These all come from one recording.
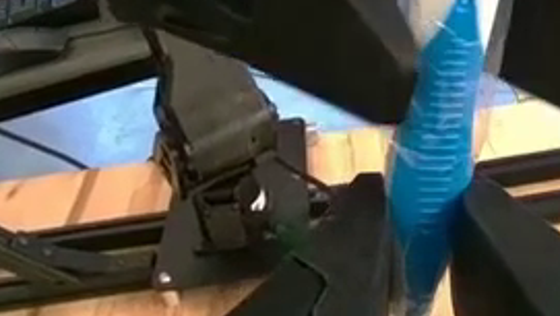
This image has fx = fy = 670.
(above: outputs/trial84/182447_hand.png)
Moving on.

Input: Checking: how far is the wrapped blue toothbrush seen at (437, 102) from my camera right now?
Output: It's 83 mm away.
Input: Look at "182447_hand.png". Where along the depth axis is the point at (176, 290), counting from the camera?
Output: Maybe 548 mm.
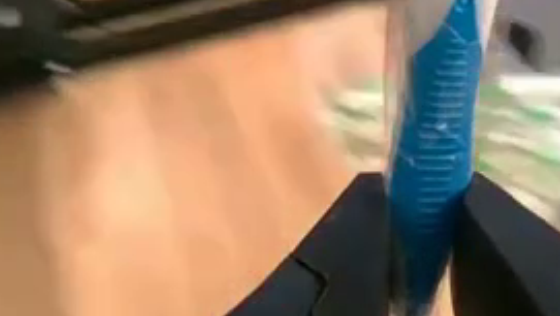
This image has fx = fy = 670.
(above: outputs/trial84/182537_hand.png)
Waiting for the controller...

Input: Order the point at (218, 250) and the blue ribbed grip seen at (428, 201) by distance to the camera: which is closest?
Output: The blue ribbed grip seen at (428, 201) is nearer.
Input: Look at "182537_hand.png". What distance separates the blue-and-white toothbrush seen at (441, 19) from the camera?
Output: Approximately 79 mm.
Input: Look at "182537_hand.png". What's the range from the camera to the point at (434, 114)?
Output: The point at (434, 114) sits about 84 mm away.
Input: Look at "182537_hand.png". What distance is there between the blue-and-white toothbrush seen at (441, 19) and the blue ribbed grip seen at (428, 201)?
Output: approx 24 mm
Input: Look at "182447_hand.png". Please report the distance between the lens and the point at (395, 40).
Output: Around 84 mm.
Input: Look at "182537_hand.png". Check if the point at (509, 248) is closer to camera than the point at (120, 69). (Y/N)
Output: Y
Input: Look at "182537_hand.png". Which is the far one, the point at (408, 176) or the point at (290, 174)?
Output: It would be the point at (290, 174).
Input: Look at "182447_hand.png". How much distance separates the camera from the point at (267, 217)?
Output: Somewhere near 560 mm.
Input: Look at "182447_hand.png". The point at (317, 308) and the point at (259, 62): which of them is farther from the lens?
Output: I'd go with the point at (259, 62).
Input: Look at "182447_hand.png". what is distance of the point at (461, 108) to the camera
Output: About 83 mm from the camera.
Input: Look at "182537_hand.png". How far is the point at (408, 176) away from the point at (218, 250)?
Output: Around 386 mm, point to point.
